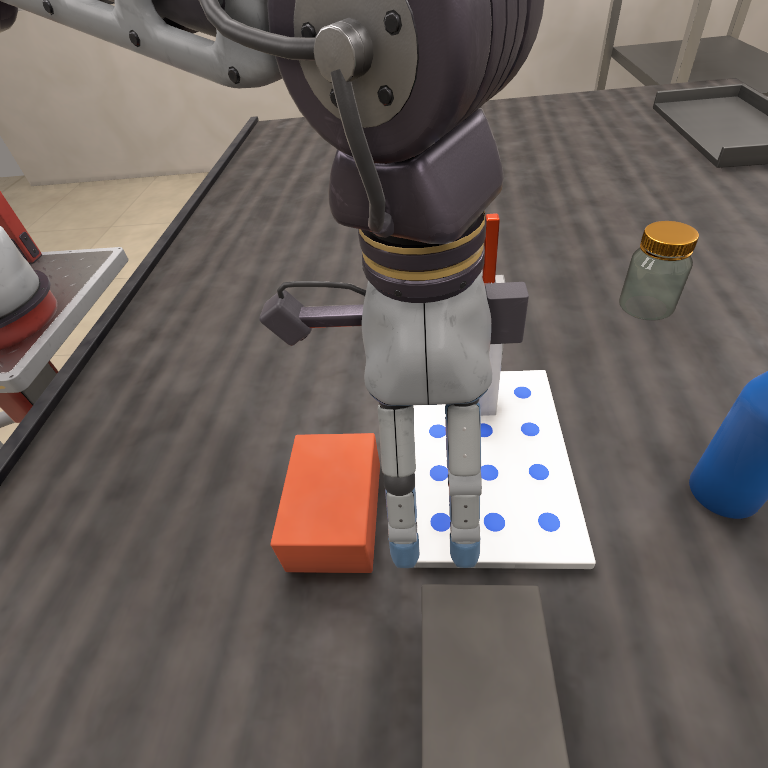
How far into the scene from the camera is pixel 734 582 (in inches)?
14.61

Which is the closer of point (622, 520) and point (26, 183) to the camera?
point (622, 520)

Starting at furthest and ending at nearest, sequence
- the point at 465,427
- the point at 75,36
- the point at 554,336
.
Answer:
the point at 75,36, the point at 554,336, the point at 465,427

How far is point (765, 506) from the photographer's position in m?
0.411

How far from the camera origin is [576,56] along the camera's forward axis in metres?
2.876

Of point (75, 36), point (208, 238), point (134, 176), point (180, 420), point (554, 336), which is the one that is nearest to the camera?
point (180, 420)

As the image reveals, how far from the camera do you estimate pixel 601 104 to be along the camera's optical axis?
3.769ft

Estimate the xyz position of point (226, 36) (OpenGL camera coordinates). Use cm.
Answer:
(-5.3, 11.8, -16.4)

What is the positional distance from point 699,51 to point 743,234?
80.95 inches

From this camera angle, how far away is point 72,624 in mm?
398

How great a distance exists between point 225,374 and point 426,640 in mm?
402

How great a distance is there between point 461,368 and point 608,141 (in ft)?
3.254

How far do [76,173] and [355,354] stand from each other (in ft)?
13.013

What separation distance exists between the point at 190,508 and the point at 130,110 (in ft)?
12.063

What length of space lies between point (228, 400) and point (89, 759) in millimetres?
333

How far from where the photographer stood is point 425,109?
153mm

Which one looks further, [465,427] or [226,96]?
[226,96]

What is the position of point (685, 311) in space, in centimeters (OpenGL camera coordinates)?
(37.1, 8.9, -59.8)

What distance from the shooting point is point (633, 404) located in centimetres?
50.3

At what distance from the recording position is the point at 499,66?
165 millimetres

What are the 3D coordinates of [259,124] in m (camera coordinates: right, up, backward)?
(-0.332, 0.692, -1.295)

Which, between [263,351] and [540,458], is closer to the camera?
[540,458]

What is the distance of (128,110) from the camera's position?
3.217 metres
